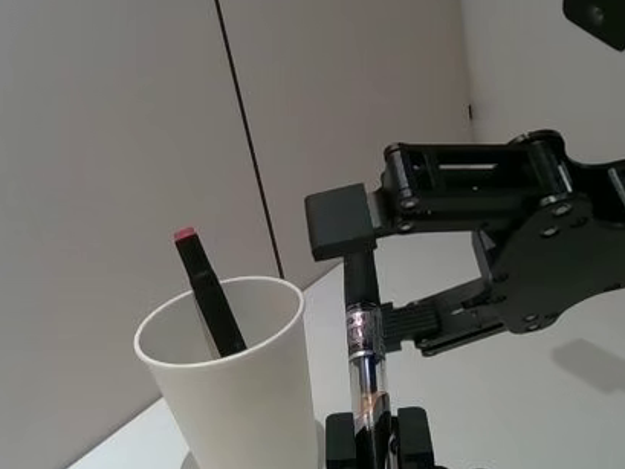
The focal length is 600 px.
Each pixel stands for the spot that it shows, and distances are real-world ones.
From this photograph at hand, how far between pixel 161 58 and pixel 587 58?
0.460 meters

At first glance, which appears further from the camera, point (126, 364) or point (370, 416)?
point (126, 364)

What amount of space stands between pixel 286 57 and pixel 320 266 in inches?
7.81

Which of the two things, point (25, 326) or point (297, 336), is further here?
point (25, 326)

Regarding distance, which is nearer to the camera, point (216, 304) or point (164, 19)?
point (216, 304)

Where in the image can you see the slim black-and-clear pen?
[365,358]

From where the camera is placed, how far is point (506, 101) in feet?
2.386

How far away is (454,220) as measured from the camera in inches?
6.29

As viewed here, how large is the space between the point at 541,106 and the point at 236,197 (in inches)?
16.02

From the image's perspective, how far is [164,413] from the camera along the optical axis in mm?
442

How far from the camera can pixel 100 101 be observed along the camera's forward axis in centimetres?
39.8

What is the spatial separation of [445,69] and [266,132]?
32.0 centimetres

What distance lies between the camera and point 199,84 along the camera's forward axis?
45.8 centimetres

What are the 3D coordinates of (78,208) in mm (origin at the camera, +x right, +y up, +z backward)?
(-149, 17, -395)

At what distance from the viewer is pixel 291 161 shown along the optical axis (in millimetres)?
543

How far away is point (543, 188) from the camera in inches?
6.20

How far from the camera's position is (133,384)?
0.440 m

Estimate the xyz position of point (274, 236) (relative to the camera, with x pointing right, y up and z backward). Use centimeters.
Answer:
(-3.3, -0.1, -53.6)
